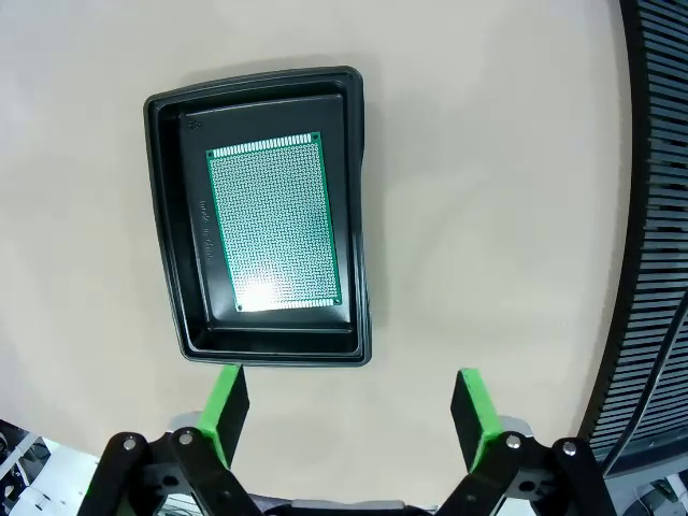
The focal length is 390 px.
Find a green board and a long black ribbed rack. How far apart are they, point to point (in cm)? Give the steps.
Green board: pixel (269, 183), depth ≈ 24.9 cm
Long black ribbed rack: pixel (641, 352), depth ≈ 24.1 cm
Difference in the image plane ≈ 31.8 cm
Depth difference = 24.9 - 24.1 = 0.8 cm
Distance = sqrt(difference in the image plane^2 + depth difference^2) = sqrt(31.8^2 + 0.8^2) = 31.8 cm
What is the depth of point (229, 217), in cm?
26.0
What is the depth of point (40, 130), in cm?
25.0
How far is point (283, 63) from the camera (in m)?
0.22
